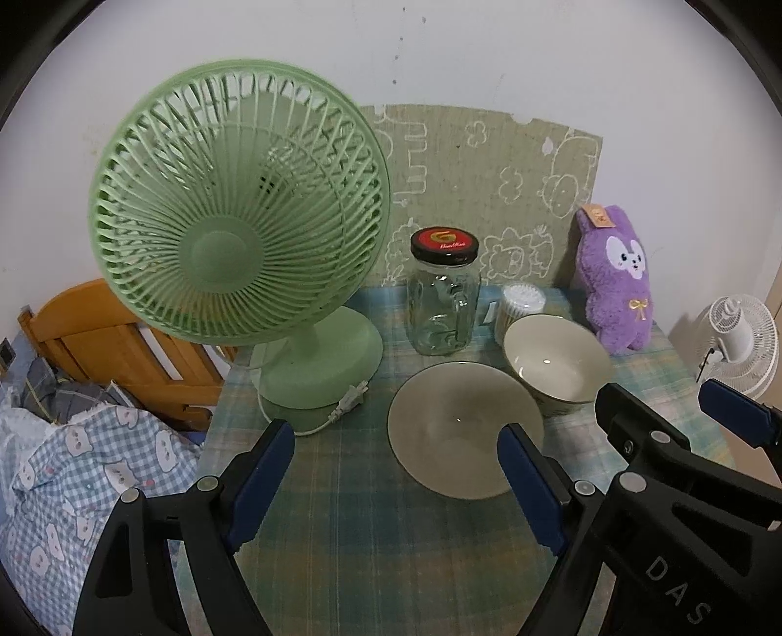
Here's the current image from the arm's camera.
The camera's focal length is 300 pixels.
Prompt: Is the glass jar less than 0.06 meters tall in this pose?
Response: No.

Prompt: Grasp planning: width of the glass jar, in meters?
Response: 0.078

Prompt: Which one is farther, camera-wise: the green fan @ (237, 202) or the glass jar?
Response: glass jar

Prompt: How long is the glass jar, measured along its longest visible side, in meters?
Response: 0.148

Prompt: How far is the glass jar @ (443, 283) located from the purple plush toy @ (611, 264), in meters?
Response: 0.256

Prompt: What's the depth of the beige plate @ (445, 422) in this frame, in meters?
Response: 0.267

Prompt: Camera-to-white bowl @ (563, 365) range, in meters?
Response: 0.308

